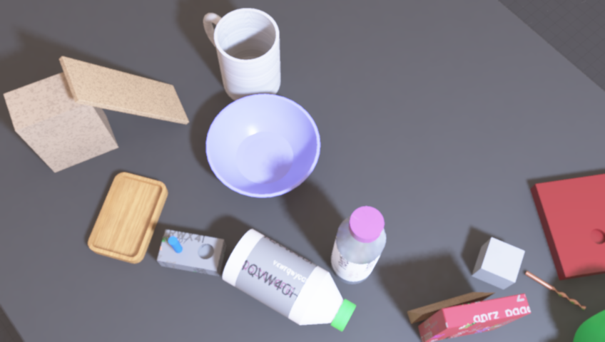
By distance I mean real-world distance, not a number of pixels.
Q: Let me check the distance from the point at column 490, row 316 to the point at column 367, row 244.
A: 12.7 centimetres
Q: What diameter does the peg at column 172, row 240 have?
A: 0.9 centimetres
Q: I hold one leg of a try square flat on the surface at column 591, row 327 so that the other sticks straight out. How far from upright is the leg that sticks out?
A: 87 degrees
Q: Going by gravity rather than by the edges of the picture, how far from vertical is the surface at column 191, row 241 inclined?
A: 90 degrees
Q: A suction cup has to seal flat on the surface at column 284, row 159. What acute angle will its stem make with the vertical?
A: 1 degree
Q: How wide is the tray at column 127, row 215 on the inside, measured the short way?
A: 5.3 centimetres
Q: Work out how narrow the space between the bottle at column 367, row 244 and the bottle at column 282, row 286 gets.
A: 0.9 centimetres
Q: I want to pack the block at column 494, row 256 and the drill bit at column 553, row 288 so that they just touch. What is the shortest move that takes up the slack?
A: 1.6 centimetres
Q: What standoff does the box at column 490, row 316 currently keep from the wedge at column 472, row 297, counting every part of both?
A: 0.5 centimetres
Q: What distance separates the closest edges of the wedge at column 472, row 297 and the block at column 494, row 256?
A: 1.6 centimetres
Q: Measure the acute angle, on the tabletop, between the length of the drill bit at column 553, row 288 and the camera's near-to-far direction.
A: 58 degrees
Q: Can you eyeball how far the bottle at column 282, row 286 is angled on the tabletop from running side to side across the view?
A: 30 degrees
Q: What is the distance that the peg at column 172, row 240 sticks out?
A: 3.3 centimetres
